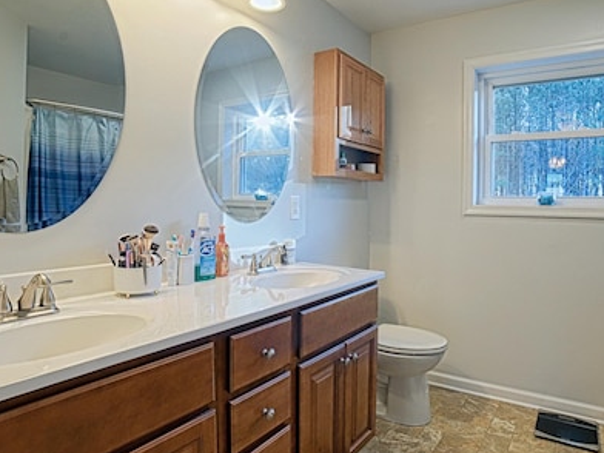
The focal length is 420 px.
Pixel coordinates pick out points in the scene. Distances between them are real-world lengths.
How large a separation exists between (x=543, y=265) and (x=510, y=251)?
0.62 ft

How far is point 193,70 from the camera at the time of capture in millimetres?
1690

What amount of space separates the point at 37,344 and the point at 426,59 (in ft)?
8.10

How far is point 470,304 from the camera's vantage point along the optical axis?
248cm

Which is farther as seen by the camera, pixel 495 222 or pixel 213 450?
pixel 495 222

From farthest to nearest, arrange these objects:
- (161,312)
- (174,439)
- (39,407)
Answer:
(161,312), (174,439), (39,407)

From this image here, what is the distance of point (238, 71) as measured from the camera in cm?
188

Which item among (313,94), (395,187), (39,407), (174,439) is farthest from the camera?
(395,187)

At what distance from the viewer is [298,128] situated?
7.25 feet

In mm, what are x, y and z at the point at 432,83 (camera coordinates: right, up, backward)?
(846, 919, -2566)

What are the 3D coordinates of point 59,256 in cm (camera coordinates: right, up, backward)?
(-71, -9, -134)

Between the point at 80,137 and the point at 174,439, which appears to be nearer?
the point at 174,439

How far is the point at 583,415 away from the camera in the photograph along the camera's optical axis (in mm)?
2134

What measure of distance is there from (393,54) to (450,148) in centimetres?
77

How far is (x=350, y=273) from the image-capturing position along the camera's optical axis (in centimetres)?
187

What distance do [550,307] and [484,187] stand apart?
806mm

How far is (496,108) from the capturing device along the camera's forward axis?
98.0 inches

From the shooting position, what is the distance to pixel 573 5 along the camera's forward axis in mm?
2076

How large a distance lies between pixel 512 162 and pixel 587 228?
0.59 metres

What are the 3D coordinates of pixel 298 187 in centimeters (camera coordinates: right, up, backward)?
(-1, 21, -222)

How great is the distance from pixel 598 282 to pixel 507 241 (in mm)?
510

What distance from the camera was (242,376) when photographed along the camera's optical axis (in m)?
1.21

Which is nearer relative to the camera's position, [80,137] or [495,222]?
[80,137]
